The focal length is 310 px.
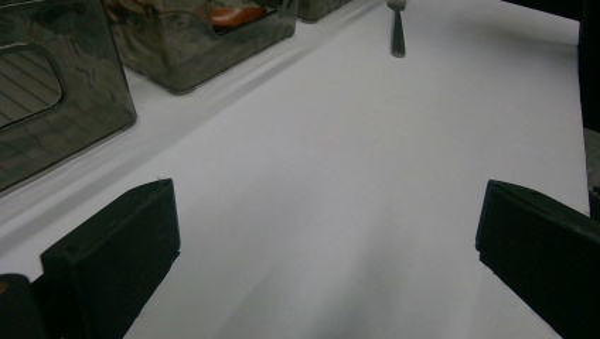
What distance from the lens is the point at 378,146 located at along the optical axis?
20.6 centimetres

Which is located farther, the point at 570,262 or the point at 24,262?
the point at 24,262

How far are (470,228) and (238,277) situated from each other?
0.420 ft

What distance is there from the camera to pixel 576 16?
0.43 m

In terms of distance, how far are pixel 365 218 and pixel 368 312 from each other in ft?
0.16

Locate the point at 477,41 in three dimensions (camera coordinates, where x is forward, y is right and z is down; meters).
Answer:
(0.346, 0.202, -0.146)

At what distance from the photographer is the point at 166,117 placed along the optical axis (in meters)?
0.20

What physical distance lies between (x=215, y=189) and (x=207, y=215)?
0.02m

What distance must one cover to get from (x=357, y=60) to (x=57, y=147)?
0.778ft

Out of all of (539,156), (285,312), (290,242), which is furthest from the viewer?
(539,156)

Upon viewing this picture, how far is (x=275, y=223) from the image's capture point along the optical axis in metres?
0.16

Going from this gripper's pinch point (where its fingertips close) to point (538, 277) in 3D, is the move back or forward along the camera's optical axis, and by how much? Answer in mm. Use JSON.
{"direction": "back", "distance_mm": 45}

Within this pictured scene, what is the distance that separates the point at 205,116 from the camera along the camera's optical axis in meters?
0.21

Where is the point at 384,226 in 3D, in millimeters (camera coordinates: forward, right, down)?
(164, 45, 30)

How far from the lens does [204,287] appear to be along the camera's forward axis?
0.13 meters

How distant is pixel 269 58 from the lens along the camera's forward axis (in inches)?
10.48

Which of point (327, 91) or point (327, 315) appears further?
point (327, 91)

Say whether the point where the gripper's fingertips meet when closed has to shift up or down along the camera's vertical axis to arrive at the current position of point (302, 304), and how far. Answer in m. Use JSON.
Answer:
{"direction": "down", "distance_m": 0.051}

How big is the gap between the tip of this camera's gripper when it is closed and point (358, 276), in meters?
0.06

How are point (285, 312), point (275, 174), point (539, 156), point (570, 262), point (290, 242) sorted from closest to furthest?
point (570, 262) → point (285, 312) → point (290, 242) → point (275, 174) → point (539, 156)

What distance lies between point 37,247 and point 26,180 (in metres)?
0.04

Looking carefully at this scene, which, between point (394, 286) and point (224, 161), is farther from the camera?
point (224, 161)

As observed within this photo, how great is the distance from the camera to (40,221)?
5.61 inches

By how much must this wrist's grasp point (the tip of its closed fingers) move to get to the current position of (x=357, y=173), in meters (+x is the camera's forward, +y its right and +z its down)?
(0.074, 0.025, -0.005)

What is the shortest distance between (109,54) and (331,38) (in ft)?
0.69

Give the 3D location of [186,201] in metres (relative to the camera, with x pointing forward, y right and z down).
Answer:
(0.160, -0.059, 0.016)

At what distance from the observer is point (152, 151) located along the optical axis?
0.589 ft
